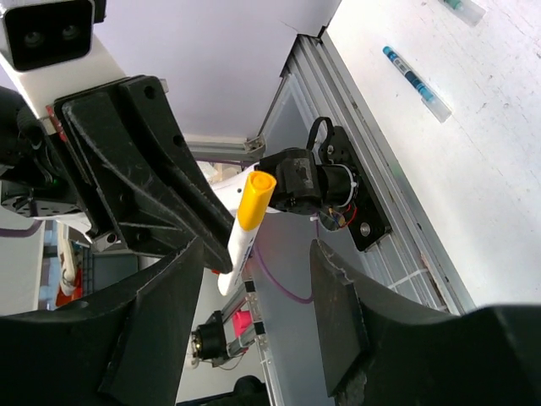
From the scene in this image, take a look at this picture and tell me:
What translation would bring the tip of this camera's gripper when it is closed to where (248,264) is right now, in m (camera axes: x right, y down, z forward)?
(-0.054, 0.139, 0.767)

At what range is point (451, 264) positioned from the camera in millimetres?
371

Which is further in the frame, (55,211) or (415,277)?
(415,277)

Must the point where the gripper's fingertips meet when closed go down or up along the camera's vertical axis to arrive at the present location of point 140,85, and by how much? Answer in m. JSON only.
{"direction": "up", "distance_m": 0.088}

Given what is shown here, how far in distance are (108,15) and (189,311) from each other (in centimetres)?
55.5

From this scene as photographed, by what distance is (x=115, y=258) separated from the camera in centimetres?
230.2

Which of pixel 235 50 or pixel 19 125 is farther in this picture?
pixel 235 50

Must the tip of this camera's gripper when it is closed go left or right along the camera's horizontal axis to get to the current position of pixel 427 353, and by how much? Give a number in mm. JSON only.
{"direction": "right", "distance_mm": 28}

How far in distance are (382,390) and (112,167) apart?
167 millimetres

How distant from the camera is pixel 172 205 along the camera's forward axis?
0.186 m

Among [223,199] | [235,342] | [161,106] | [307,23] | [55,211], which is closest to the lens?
[161,106]

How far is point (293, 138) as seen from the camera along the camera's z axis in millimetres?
682

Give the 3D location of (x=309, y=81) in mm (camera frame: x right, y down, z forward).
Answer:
(74, -238, 622)

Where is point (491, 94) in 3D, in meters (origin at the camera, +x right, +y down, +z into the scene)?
(0.218, -0.112, 0.322)

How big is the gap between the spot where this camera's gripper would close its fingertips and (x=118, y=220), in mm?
104

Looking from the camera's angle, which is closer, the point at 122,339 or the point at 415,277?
the point at 122,339

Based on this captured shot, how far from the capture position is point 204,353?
1.029 metres

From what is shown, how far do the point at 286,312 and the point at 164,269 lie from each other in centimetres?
65.5

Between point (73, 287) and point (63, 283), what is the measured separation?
80 millimetres

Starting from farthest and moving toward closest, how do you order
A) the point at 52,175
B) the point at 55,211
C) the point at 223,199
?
the point at 223,199 > the point at 55,211 > the point at 52,175

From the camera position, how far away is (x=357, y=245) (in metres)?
0.499

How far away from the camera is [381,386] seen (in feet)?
0.204

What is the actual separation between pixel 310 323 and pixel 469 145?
429 mm

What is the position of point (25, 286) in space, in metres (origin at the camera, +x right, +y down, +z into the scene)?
(-1.746, 0.558, 2.333)

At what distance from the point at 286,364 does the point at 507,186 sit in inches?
23.20

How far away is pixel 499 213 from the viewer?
31.8cm

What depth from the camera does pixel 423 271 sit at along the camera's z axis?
406 mm
